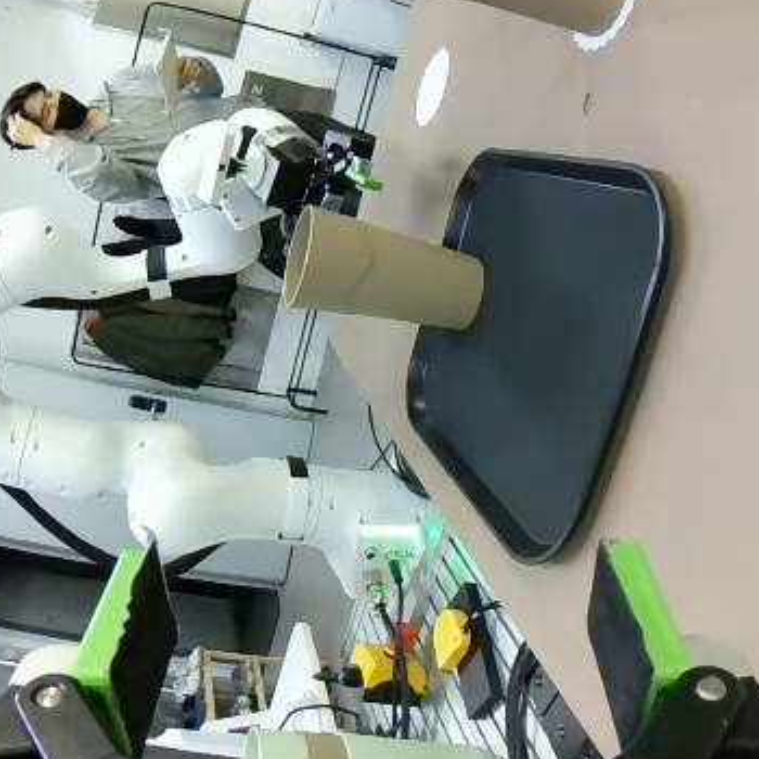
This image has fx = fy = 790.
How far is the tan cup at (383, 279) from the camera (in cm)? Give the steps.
Real span ≈ 6.9 cm
Edge pixels: (375, 315), (395, 233)
Span in the image = sqrt((395 - 375)^2 + (315 - 233)^2) = 84 px
Depth = focal length * real span / span in the image = 790 * 6.9 / 84 = 64.9 cm
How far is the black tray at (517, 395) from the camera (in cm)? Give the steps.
Real span ≈ 26.4 cm
Edge pixels: (484, 519), (581, 161)
Span in the image = sqrt((581 - 484)^2 + (519 - 161)^2) = 371 px
Depth = focal length * real span / span in the image = 790 * 26.4 / 371 = 56.2 cm
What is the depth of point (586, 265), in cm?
51.1
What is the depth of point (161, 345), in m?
4.231
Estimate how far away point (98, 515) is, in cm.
445.7
